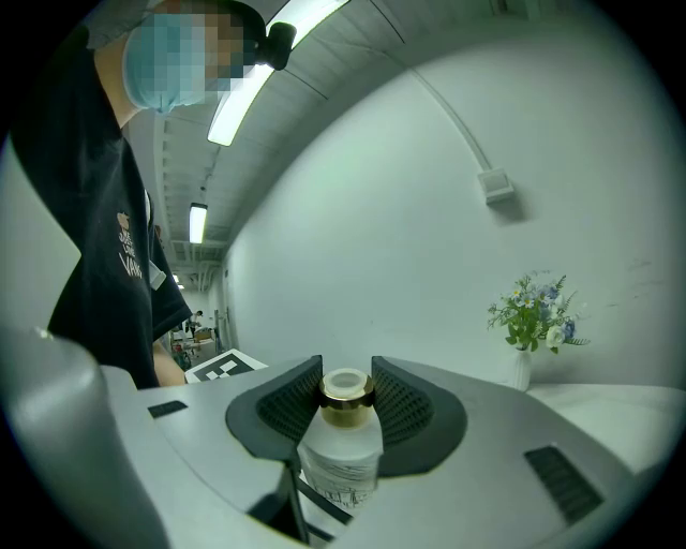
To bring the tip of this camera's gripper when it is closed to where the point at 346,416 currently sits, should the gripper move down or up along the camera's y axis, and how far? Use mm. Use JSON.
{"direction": "down", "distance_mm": 35}

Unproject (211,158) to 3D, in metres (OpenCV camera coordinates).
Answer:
(-1.430, -1.280, 1.218)

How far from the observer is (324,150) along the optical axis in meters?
0.893

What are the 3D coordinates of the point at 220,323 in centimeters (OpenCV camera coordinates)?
(-292.4, 110.8, 320.2)

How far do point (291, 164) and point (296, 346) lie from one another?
1.463m

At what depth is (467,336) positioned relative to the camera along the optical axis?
422 mm

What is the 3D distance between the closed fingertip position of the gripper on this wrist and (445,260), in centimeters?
51.3

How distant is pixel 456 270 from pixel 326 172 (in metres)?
0.874

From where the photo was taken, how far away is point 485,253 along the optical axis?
392 millimetres

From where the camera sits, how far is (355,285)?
2.410 ft

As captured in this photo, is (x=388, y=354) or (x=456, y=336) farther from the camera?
(x=388, y=354)

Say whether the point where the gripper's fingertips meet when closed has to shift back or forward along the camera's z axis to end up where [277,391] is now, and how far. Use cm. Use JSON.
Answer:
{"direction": "back", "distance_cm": 4.6}

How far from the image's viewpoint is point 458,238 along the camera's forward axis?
44.6cm

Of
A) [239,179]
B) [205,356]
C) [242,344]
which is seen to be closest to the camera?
[239,179]

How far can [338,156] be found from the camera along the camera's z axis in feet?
2.651

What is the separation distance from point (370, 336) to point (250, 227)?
1909mm

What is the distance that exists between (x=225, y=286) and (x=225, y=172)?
2358 millimetres

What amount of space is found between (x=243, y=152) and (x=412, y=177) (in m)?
1.787

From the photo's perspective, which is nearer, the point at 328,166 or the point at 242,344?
the point at 328,166

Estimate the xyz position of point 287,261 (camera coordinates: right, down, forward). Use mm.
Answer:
(-413, -113, 1149)

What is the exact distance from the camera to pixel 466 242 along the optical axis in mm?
429

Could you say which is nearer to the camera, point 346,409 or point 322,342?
point 346,409

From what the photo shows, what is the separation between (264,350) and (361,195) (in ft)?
5.585

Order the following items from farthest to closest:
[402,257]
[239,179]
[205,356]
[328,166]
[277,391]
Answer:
[205,356] > [239,179] > [328,166] > [402,257] > [277,391]

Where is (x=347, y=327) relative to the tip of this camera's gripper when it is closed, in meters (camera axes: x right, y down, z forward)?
(0.026, 0.196, 0.659)

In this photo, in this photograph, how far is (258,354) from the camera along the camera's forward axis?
166.9cm

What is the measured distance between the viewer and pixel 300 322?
40.97 inches
